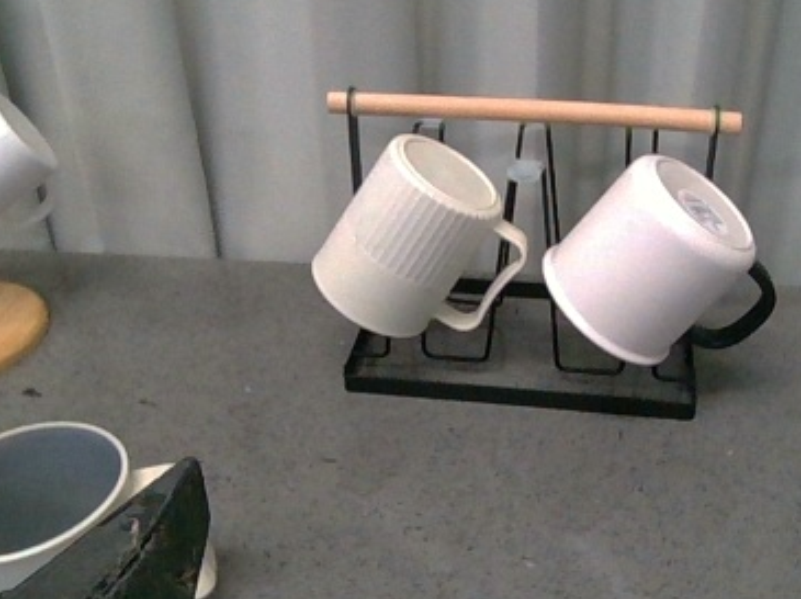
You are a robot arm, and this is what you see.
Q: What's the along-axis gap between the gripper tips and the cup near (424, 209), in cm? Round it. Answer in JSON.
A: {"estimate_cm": 36}
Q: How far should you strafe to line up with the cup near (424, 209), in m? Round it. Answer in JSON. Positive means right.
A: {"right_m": -0.04}
